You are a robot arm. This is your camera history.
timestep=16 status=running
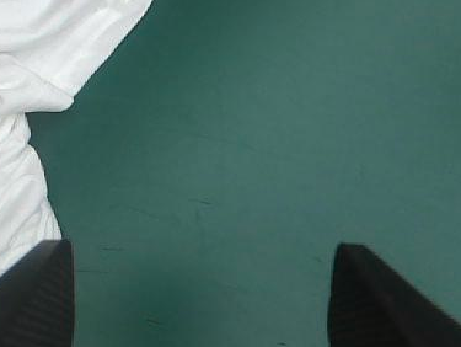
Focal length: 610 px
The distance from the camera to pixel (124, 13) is 40cm.
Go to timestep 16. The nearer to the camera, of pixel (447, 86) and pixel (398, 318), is pixel (398, 318).
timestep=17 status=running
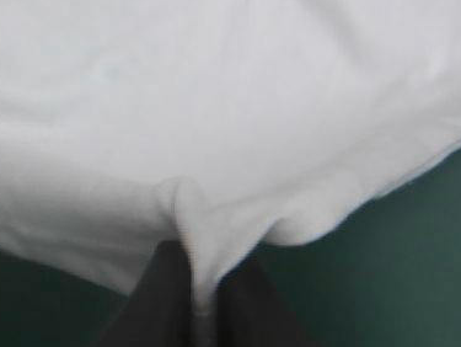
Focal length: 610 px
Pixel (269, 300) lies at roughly 10cm from the camera.
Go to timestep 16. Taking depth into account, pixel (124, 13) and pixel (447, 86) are 23cm apart.
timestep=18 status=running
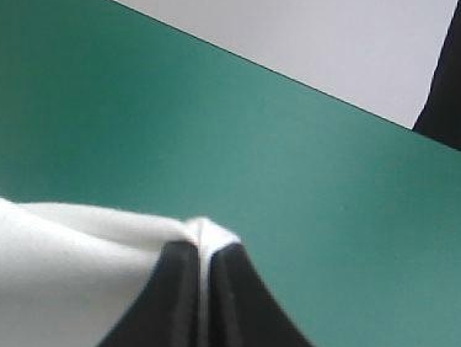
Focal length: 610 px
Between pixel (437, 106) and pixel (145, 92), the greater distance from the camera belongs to pixel (437, 106).
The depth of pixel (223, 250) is 11cm.
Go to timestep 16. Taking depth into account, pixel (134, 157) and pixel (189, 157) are 4cm apart.
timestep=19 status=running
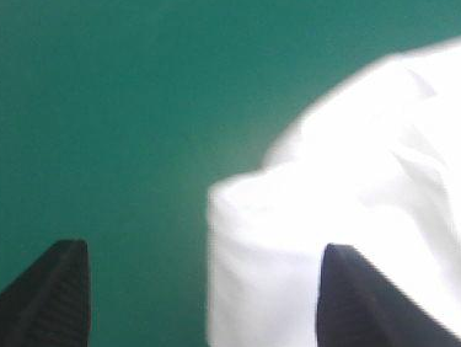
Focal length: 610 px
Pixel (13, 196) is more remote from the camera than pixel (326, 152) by 10cm.
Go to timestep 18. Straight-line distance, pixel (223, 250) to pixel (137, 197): 49cm.
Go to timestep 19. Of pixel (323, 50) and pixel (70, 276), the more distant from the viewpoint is pixel (323, 50).
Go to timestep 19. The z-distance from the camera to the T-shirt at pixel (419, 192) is 24cm.
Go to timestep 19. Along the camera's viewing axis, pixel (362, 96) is 26cm out.
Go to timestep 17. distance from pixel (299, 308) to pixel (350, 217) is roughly 4cm
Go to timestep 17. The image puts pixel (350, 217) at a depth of 27cm.
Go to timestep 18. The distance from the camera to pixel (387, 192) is 65cm.
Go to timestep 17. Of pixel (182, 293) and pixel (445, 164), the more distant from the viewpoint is pixel (445, 164).
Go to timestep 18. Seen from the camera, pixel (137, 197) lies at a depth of 59cm.
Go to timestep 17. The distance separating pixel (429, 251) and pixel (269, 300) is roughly 18cm.
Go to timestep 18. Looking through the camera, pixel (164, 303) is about 9cm away.
